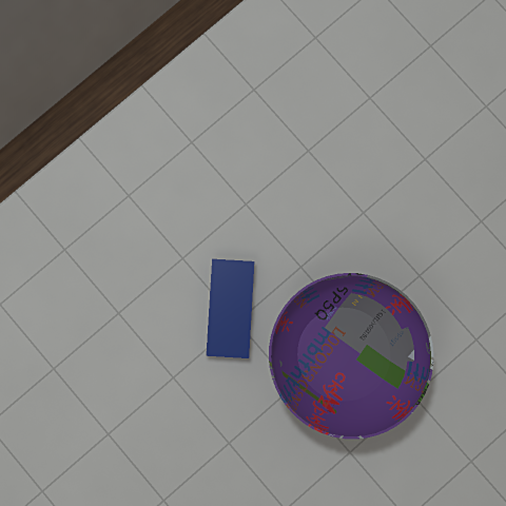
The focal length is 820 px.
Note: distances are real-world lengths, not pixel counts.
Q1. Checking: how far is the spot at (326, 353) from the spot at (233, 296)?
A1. Around 0.075 m

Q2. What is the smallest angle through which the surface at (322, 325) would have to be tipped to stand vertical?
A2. Around 90°

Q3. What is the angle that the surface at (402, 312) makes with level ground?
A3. Around 57°

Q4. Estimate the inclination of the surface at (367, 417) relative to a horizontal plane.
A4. Around 51°

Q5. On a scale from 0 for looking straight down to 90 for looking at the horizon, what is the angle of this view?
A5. Around 6°

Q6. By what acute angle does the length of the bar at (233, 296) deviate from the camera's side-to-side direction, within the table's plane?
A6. Around 87°

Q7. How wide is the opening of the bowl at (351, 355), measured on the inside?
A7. Around 0.104 m

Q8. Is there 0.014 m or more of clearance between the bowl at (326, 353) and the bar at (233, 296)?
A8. Yes

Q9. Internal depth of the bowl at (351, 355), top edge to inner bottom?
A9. Around 0.030 m

